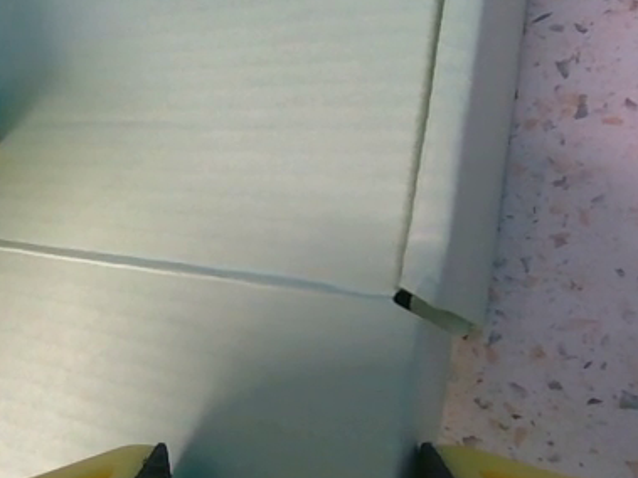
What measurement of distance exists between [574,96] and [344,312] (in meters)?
0.066

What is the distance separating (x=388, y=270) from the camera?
0.089 m

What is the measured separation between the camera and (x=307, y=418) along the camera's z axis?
88mm

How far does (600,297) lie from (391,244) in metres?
0.047

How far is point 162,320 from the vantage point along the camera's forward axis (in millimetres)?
99

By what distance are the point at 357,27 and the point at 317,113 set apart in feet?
0.047

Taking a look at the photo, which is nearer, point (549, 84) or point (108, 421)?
point (108, 421)

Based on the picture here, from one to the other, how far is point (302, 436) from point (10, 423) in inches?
2.06

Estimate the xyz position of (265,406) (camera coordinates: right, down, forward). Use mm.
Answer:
(-7, 23, 91)

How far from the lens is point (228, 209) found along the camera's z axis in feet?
0.327

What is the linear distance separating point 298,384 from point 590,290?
5.7 centimetres

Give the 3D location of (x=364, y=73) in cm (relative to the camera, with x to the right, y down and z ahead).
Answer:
(0.7, -2.4, 9.6)

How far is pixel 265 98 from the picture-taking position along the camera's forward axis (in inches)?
4.00

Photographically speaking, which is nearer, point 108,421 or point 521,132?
point 108,421

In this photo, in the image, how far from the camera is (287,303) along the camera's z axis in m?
0.093

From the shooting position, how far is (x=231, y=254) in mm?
98

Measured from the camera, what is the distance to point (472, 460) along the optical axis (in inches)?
3.30

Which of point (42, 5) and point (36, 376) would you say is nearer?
point (36, 376)

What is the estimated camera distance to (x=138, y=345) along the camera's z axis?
0.100 meters

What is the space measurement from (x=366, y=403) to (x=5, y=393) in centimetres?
6.3

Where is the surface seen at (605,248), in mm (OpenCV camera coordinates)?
(49, 2, 116)
